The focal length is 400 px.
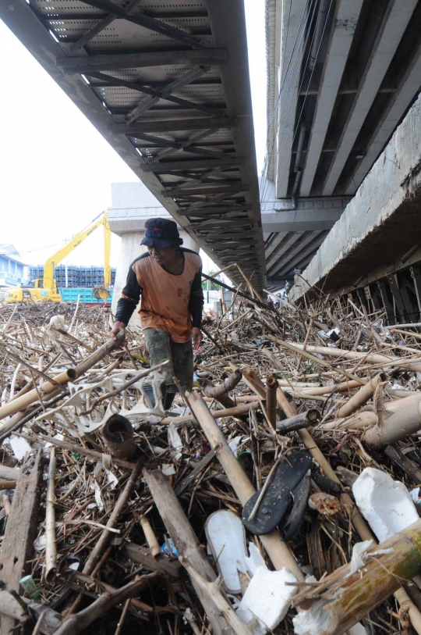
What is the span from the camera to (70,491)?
254 centimetres

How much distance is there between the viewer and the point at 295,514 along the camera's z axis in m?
1.83

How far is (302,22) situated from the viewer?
649 cm

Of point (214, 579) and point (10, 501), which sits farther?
point (10, 501)

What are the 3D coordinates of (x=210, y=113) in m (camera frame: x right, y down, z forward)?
(-0.01, -3.06, 6.07)

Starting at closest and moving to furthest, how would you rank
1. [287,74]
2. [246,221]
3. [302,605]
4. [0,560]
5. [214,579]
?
[302,605]
[214,579]
[0,560]
[287,74]
[246,221]

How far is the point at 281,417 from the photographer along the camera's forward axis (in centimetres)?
266

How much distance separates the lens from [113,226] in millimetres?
13570

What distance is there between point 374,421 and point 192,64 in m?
4.47

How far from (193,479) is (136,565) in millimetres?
507

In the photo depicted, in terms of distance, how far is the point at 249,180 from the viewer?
8.69 meters

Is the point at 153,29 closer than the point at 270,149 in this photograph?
Yes

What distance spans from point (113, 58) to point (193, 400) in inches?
170

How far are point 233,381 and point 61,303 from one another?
1629 centimetres

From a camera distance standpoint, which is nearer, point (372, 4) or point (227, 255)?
point (372, 4)

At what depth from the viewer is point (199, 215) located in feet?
35.5

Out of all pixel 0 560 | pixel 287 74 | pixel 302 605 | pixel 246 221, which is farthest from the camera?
pixel 246 221

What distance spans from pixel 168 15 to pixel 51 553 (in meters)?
4.93

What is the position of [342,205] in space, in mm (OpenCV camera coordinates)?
(5113, -4314, 15617)

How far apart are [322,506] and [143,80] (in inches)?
223

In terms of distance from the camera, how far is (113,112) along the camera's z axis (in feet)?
20.3

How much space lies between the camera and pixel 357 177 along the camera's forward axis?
13.6 meters

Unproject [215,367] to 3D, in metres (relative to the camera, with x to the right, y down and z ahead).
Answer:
(0.07, 0.71, 5.70)
